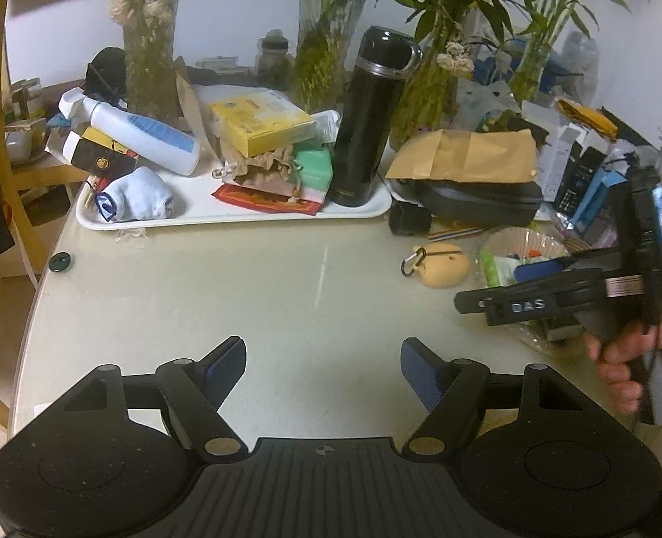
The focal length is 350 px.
Q1. Checking: how far is pixel 289,426 from my camera right now?
A1. 10.1 inches.

Q2. Checking: how far is pixel 445,75 from my camera right now?
A2. 20.1 inches.

Q3. Checking: how far is pixel 116,186 from my camera right now?
A3. 13.2 inches.

